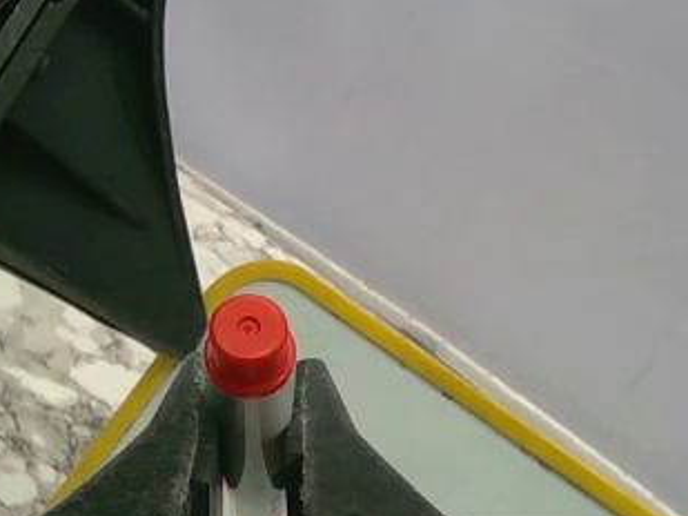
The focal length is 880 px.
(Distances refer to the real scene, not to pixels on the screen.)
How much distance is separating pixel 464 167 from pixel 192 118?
0.26 metres

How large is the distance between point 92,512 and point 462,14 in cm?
61.2

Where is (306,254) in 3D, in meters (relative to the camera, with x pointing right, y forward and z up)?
(-0.032, 0.721, 0.003)

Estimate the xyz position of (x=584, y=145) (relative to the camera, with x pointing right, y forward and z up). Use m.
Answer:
(0.167, 0.618, 0.078)

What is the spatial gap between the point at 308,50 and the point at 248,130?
90 mm

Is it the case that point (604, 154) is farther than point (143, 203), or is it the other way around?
point (604, 154)

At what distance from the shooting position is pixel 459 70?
65.5cm

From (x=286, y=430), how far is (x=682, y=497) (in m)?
0.59

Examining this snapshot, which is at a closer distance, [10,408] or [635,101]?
[10,408]

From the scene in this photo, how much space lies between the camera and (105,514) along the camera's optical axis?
0.260ft

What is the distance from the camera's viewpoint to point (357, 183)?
0.71 metres

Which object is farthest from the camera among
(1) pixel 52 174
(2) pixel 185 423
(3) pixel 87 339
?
(3) pixel 87 339

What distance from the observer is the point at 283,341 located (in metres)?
0.10

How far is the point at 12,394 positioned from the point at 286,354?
0.37m

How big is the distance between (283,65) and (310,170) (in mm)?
90

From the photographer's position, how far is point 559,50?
61.7cm

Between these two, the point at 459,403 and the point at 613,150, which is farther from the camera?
the point at 613,150

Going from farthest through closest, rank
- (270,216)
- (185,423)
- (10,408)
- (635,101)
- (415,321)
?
(270,216) > (415,321) > (635,101) > (10,408) > (185,423)

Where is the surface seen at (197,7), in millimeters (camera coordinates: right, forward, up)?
(-130, 764, 220)

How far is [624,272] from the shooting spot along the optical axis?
0.62 meters

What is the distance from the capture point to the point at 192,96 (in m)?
0.78

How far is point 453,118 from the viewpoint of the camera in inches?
26.13

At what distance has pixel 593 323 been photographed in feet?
2.08
